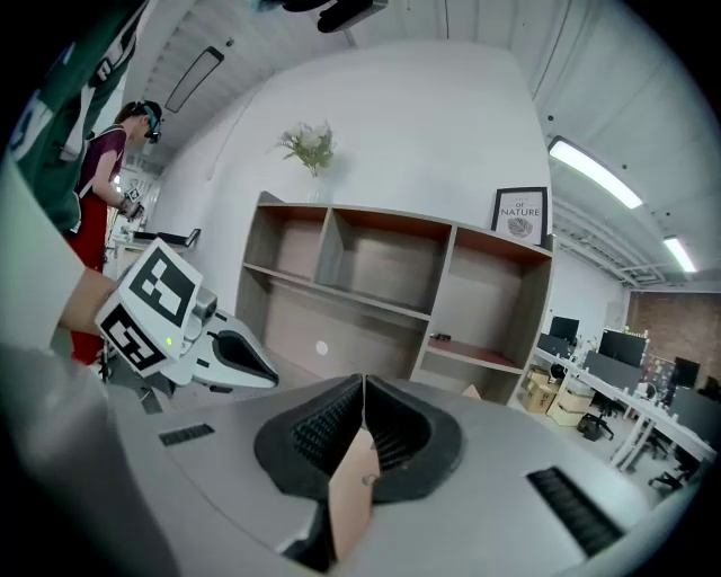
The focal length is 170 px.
Which one is more distant from the lens: the spot at pixel (499, 193) or the spot at pixel (340, 201)? Answer: the spot at pixel (340, 201)
The spot at pixel (346, 237) is less than 29cm from camera, true? Answer: nope
What is the distance between the camera and the spot at pixel (402, 319)? No need to be exact. Answer: about 50cm
Can you tell how far the spot at pixel (318, 189) is from the camera? No need to be exact. Answer: about 54cm
In this picture, how far from the camera is the spot at pixel (471, 206)? No need to be exact. Answer: about 45cm
How far from the spot at pixel (402, 319) is the spot at pixel (487, 153)? No need to be exact. Answer: about 65cm
